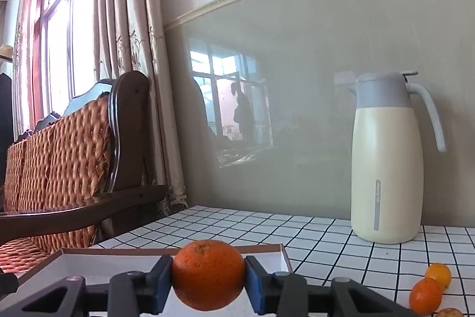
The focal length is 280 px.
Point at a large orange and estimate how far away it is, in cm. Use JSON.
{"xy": [207, 269], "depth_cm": 11.8}
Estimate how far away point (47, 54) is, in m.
1.62
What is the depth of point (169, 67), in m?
0.77
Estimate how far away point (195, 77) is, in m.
0.72
